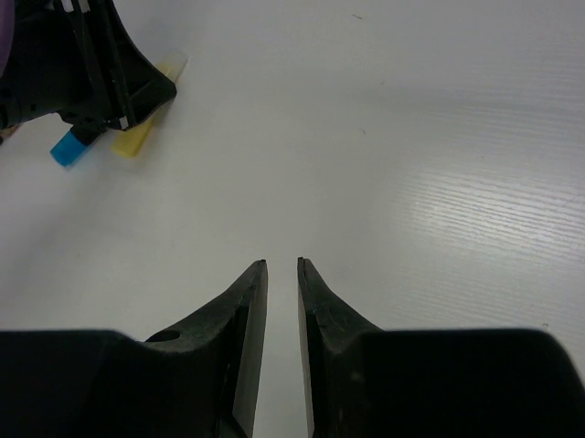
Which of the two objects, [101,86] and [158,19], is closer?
[101,86]

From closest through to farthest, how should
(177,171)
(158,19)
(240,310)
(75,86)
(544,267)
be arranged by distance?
1. (240,310)
2. (544,267)
3. (75,86)
4. (177,171)
5. (158,19)

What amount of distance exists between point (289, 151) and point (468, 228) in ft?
0.481

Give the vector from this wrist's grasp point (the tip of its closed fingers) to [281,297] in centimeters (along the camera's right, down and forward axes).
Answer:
(-0.4, 3.7, 12.1)

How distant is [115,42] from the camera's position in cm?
25.0

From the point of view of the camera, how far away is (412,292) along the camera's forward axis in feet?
0.796

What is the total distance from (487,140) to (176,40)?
30.8 cm

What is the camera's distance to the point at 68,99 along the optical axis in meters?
0.248

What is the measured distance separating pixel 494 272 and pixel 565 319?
45 mm

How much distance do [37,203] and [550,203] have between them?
0.460 metres

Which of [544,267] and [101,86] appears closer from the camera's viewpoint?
[544,267]

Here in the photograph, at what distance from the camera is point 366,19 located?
0.991 ft

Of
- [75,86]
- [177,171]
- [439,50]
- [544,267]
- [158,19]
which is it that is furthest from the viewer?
[158,19]

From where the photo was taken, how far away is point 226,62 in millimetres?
339

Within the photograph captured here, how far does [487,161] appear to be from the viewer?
0.246 metres

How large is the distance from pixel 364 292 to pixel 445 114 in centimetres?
14.3

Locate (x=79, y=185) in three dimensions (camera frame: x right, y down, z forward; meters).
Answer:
(-0.218, -0.036, 0.363)

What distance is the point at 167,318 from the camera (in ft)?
0.974

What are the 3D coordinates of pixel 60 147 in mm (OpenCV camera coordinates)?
(-235, -75, 360)

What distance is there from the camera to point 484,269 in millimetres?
232

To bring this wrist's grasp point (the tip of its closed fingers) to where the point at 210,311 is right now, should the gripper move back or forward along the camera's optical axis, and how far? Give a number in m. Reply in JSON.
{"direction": "back", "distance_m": 0.059}

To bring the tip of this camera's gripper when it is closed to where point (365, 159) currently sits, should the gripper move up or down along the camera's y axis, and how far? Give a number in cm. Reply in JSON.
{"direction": "up", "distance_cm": 6.7}

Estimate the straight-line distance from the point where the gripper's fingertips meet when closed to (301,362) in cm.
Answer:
13.3

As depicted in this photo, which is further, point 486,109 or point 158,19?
point 158,19

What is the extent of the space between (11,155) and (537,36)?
1.714ft

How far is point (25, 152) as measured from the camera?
40.1 centimetres

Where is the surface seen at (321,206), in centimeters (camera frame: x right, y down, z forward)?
(2.1, -1.1, 27.7)
